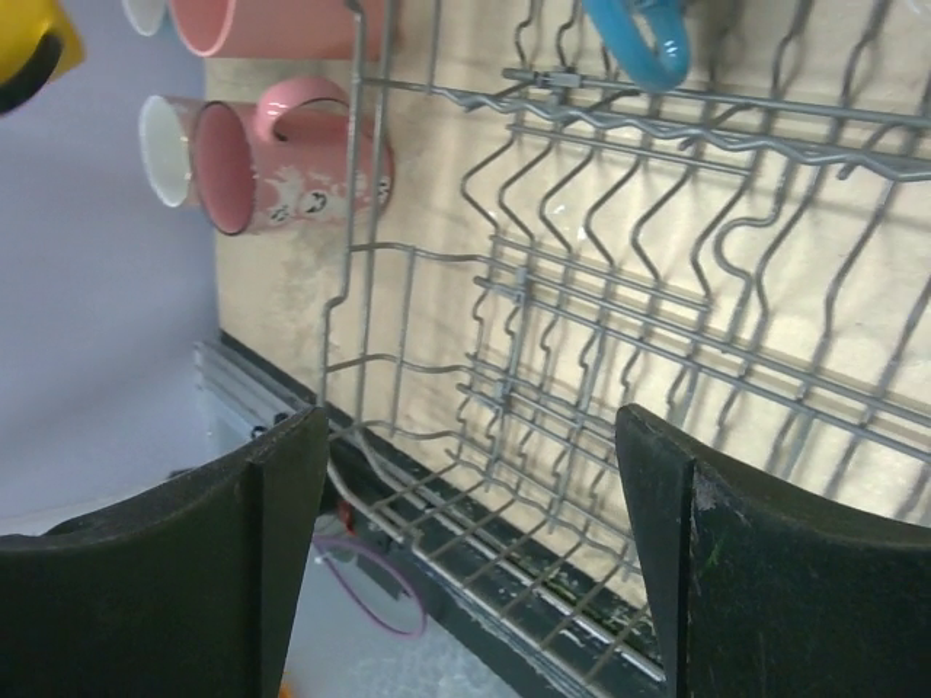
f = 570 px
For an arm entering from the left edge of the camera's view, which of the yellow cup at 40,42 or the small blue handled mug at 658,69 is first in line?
The yellow cup
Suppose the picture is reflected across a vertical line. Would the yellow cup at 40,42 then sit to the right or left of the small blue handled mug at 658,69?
Right
